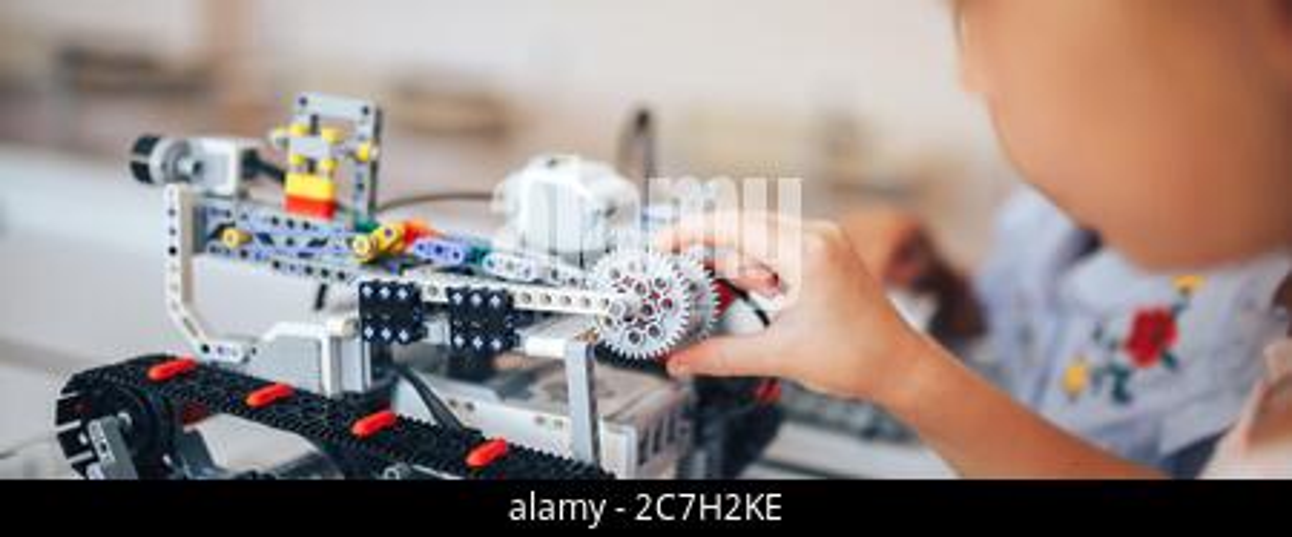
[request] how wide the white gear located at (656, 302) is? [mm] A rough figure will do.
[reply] 41
